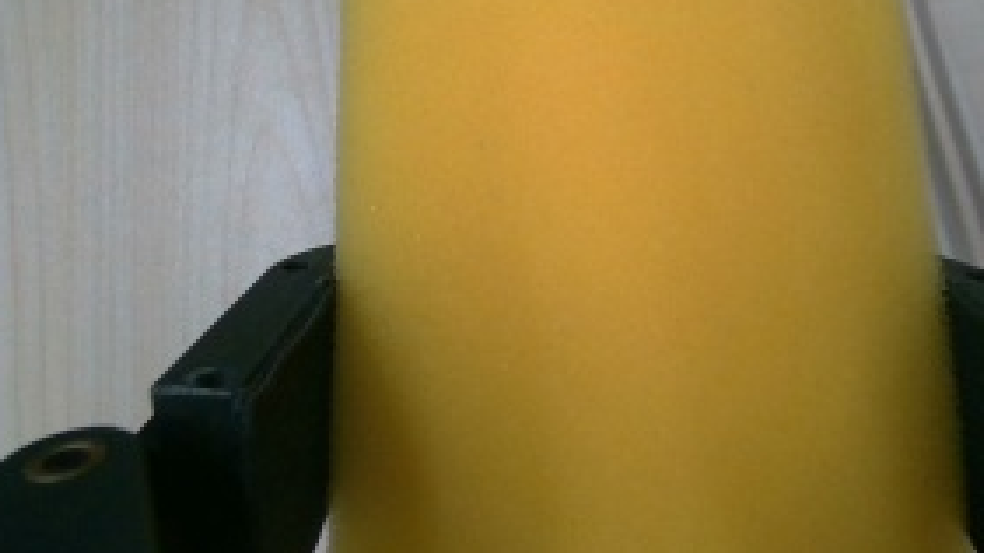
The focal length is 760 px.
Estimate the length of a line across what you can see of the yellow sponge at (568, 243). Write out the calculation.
Real size ≈ 6.0 cm
Endpoints: (341, 243), (929, 243)
Size in the image = 929 − 341 = 588 px
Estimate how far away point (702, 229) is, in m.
0.074
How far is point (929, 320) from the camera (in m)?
0.075
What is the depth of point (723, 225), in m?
0.074
